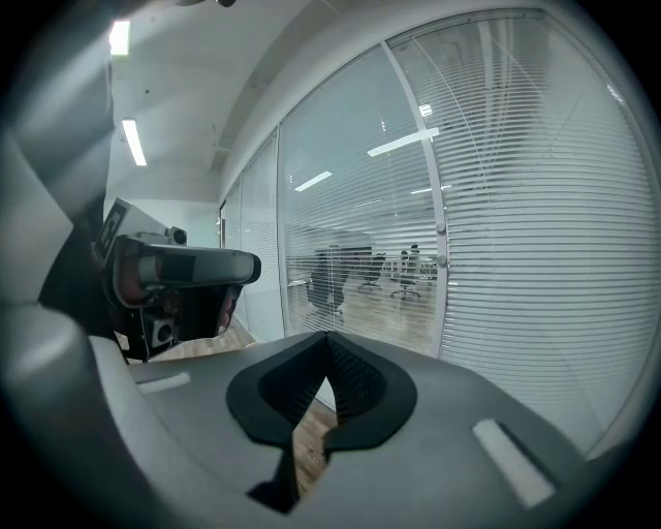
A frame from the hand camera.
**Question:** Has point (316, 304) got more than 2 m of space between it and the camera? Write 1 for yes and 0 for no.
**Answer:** 0

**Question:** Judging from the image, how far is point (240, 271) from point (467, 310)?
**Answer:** ~0.531 m

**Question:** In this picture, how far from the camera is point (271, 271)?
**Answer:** ~1.141 m

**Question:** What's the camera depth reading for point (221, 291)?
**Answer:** ~0.110 m

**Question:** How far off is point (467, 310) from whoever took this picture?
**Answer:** ~0.348 m

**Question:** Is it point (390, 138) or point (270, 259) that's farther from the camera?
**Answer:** Point (270, 259)

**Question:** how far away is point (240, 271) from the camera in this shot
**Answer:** ~0.102 m

